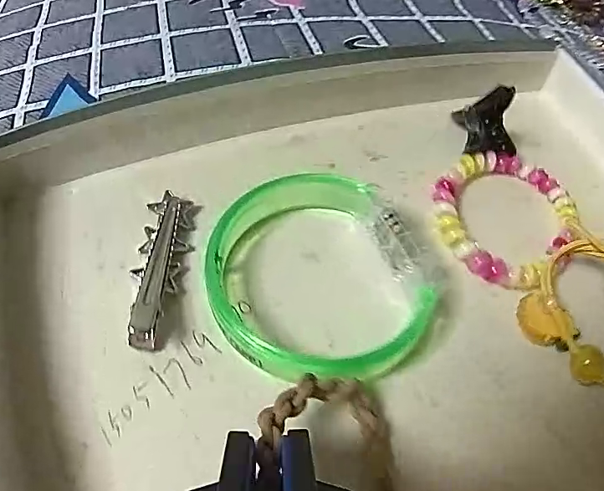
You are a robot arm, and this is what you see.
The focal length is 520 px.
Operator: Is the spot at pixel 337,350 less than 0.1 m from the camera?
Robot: no
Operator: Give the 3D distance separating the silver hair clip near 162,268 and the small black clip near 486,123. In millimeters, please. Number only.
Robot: 148
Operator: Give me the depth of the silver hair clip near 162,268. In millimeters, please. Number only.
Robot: 167
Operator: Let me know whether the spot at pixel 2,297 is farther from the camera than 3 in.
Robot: yes
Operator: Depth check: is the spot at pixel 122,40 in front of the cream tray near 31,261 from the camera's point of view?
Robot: no
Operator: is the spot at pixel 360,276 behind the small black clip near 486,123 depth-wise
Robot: no
